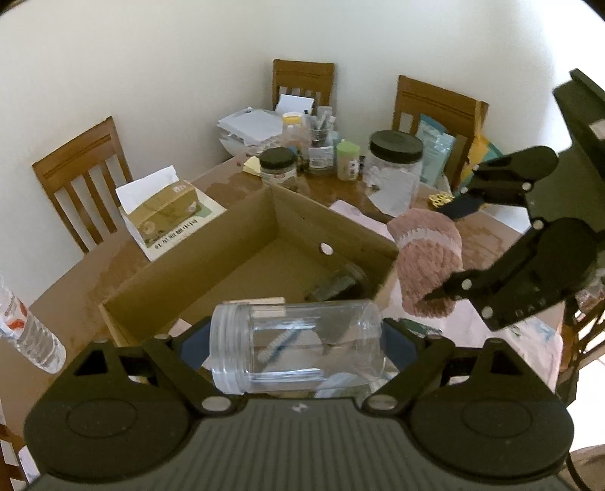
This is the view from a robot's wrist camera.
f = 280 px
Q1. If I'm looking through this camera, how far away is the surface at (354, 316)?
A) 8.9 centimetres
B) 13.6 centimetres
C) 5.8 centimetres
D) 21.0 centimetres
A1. B) 13.6 centimetres

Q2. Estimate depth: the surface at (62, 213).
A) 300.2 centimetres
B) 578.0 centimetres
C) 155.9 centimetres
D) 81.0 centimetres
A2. D) 81.0 centimetres

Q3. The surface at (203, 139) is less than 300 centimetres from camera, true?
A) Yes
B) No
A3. A) Yes

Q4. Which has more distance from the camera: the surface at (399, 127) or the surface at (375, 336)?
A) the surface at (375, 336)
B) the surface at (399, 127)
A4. B) the surface at (399, 127)

